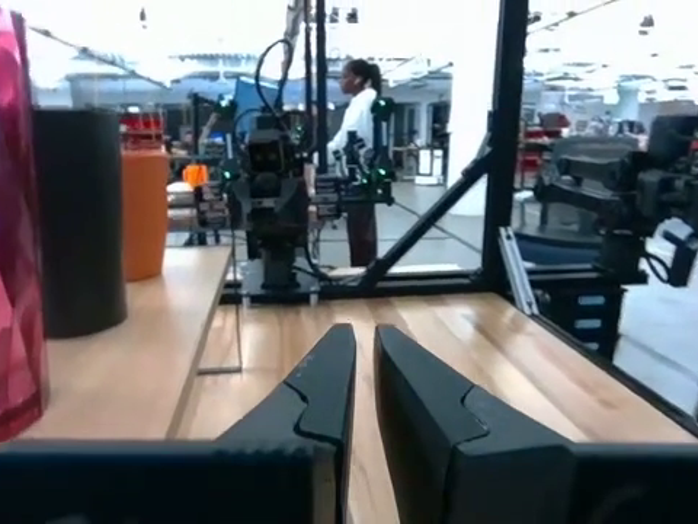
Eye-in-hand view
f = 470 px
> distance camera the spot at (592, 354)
Approximately 591 mm.
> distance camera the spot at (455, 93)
Approximately 5102 mm.
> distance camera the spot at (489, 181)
Approximately 776 mm.
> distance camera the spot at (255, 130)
Approximately 591 mm.
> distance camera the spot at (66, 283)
Approximately 259 mm.
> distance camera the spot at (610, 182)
Approximately 842 mm.
